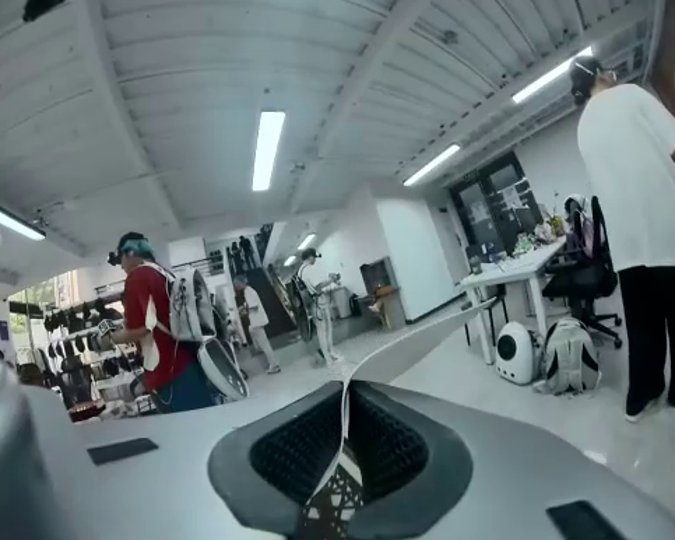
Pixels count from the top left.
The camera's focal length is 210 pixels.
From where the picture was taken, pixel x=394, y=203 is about 3.9 m away.
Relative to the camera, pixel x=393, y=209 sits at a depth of 3.8 m.
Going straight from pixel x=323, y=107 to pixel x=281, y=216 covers 2.3 m.
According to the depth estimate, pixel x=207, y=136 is 1.8 m from the camera.
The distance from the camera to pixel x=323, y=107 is 1.9 m.
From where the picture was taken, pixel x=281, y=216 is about 3.9 m away.
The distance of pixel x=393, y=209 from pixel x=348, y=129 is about 1.8 m.
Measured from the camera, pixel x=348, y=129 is 2.4 m away.
